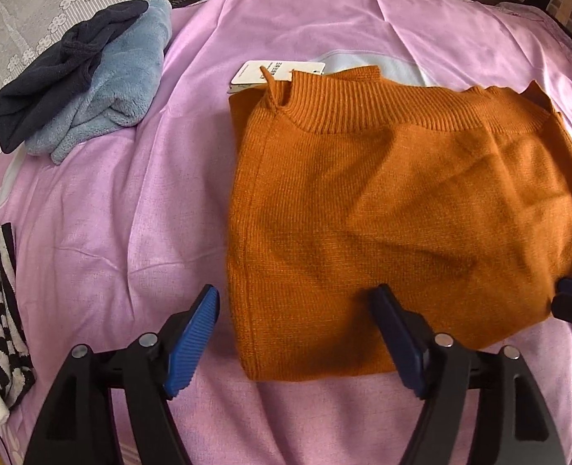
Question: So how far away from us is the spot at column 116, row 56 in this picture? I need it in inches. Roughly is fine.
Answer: 7

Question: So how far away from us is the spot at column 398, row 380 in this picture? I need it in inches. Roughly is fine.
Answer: 4

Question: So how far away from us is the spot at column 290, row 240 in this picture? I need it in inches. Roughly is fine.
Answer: 5

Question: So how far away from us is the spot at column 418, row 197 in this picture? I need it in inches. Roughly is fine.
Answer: 5

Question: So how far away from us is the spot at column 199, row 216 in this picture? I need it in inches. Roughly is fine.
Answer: 6

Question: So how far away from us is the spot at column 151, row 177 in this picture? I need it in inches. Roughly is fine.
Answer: 7

